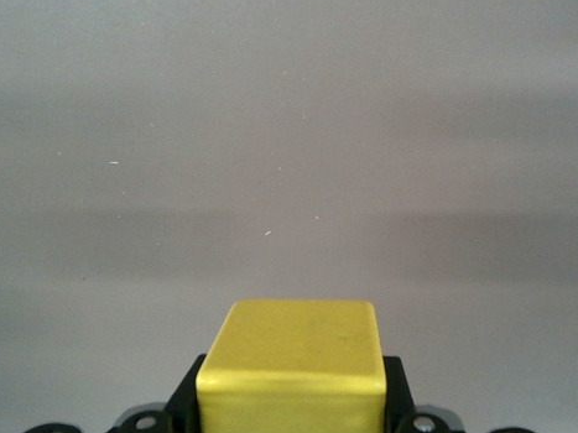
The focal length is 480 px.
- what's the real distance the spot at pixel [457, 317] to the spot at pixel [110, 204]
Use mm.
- 286 mm
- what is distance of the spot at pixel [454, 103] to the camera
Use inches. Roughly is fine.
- 12 in
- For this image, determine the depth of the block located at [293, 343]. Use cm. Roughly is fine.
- 14 cm
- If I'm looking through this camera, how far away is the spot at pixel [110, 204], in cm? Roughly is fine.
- 38 cm
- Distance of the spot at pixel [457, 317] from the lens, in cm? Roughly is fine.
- 38 cm
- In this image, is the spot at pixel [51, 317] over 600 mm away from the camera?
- nope
